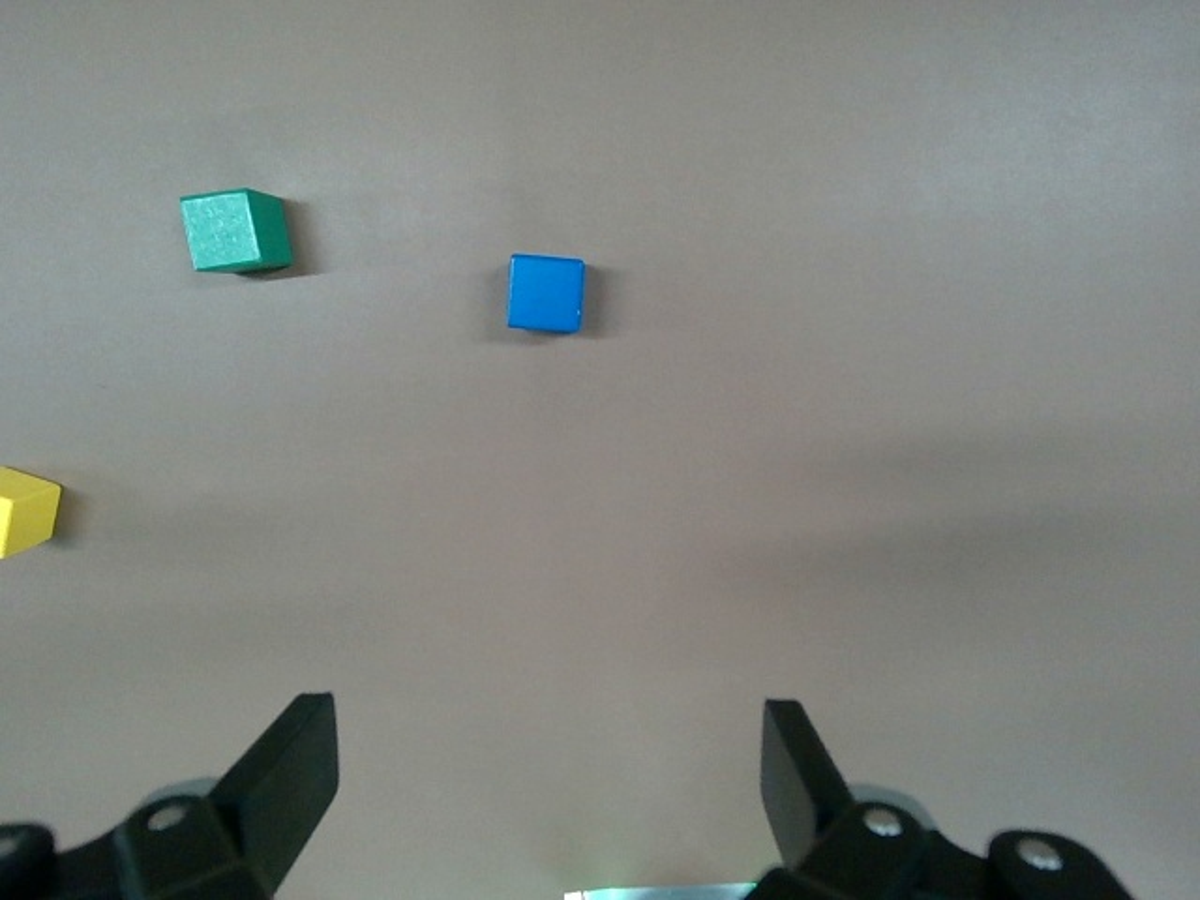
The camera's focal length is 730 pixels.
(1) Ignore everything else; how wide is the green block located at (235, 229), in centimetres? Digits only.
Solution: 6.4
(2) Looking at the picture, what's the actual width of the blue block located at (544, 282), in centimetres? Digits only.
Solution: 4.9
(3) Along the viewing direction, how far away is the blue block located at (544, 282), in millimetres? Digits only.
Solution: 488
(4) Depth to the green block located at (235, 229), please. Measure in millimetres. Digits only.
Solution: 491
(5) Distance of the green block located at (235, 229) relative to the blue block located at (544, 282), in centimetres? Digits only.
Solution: 21.5
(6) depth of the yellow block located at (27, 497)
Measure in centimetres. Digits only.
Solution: 54.4
